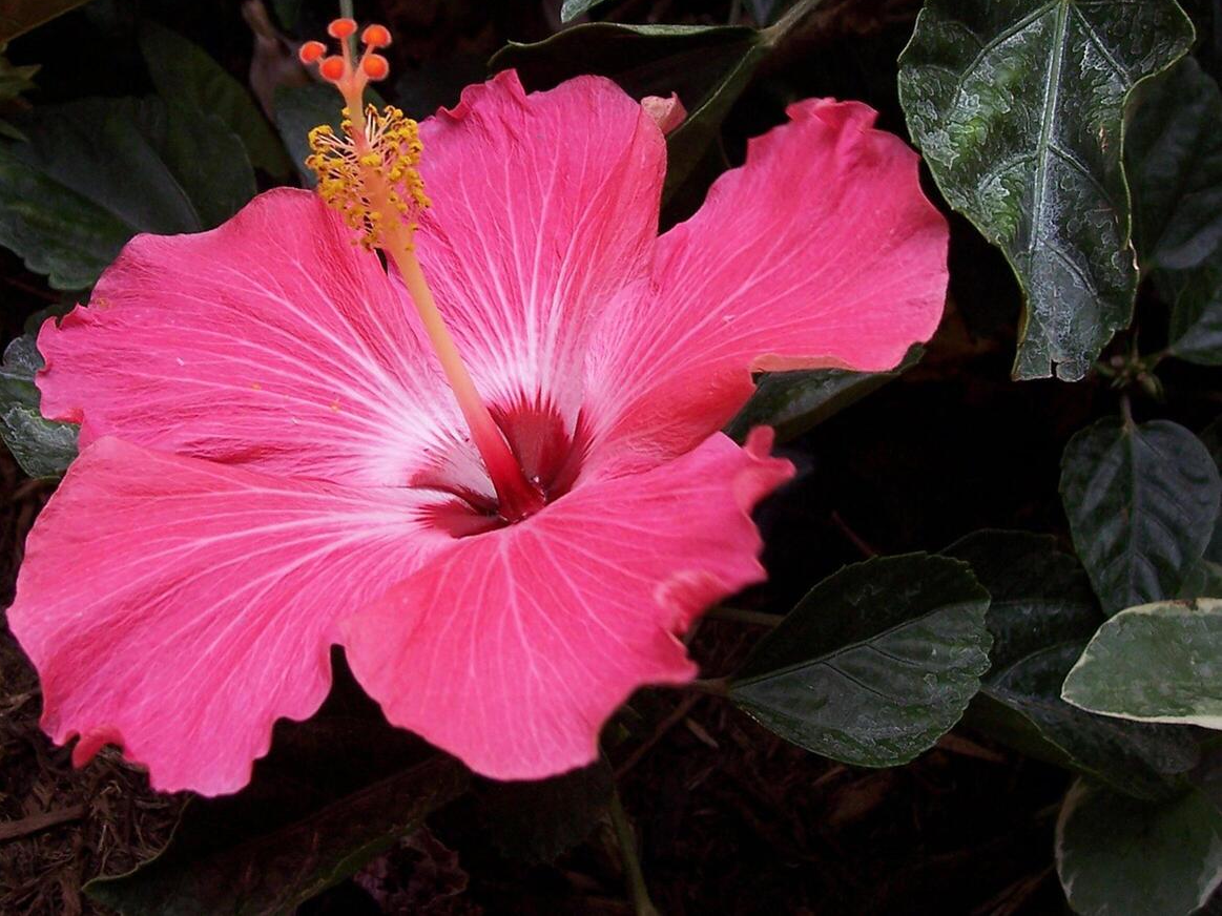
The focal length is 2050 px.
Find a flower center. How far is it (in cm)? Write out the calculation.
Position in the image: (389, 228)
Edges: (327, 28), (513, 520)
Size in pixels = √((513 − 327)² + (520 − 28)²) = 526 px
Physical size ≈ 7.8 cm
Depth = focal length × physical size / size in pixels = 2050 × 7.8 / 526 = 30.4 cm
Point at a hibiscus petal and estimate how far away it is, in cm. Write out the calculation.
Position in the image: (563, 612)
Edges: (390, 719), (788, 471)
Size in pixels = √((788 − 390)² + (719 − 471)²) = 469 px
Physical size ≈ 5.9 cm
Depth = focal length × physical size / size in pixels = 2050 × 5.9 / 469 = 25.8 cm
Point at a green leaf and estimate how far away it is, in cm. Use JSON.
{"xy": [1041, 134], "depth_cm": 31.1}
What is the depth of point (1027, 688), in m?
0.339
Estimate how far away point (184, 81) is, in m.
0.390
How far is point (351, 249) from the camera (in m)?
0.316
